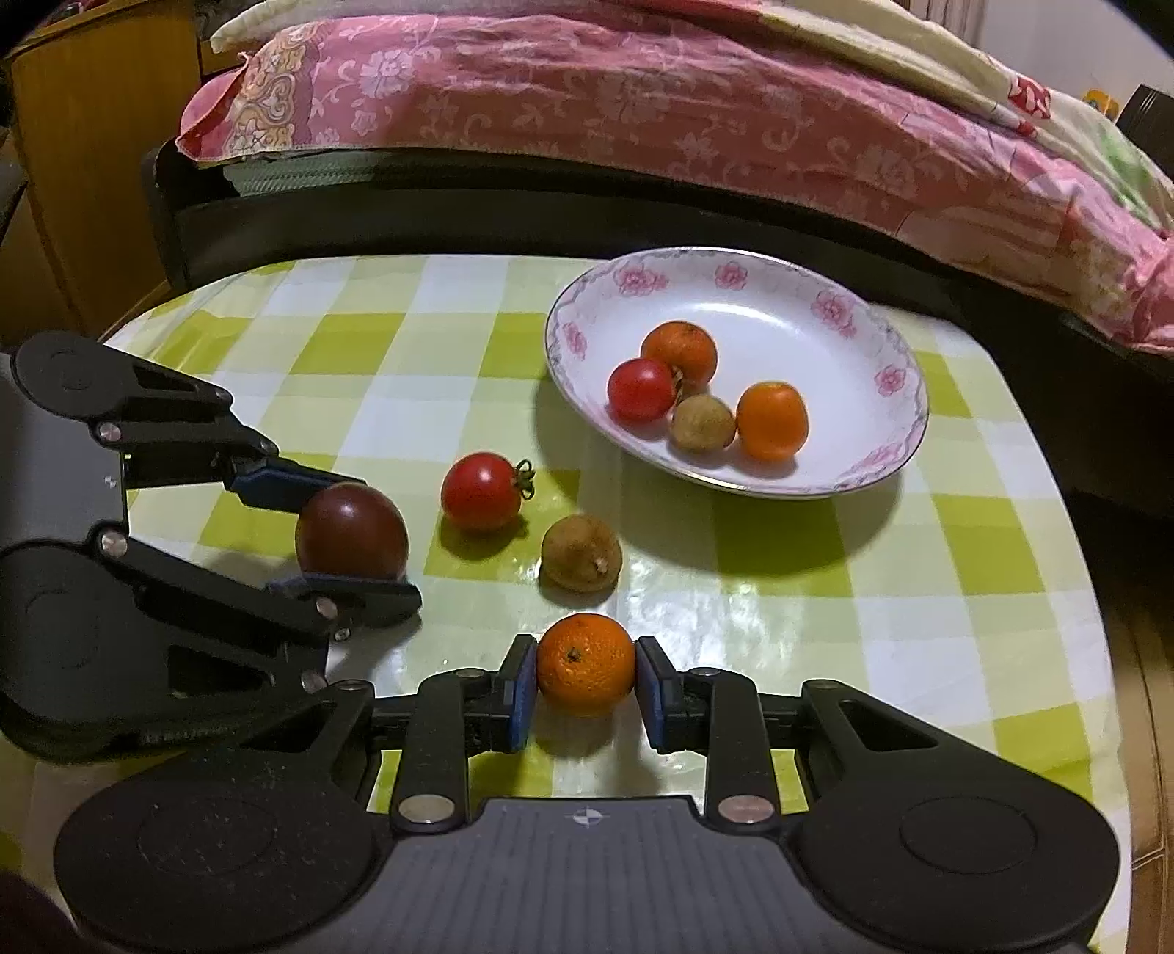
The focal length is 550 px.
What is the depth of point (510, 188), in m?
0.302
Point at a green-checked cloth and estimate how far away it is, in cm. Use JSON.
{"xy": [939, 591], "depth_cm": 19.8}
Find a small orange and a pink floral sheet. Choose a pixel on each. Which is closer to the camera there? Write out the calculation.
Small orange: pixel (585, 654), depth ≈ 13.5 cm
Pink floral sheet: pixel (719, 104), depth ≈ 25.0 cm
Depths: 13.5 < 25.0
Closer: small orange
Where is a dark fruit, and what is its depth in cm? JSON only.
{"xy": [352, 531], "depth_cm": 16.0}
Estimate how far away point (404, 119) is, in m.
0.274
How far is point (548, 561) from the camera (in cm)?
19.1
